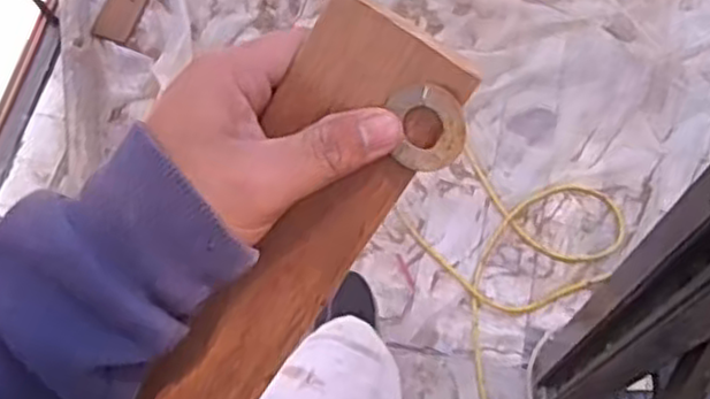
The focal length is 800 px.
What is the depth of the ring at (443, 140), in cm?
30.2
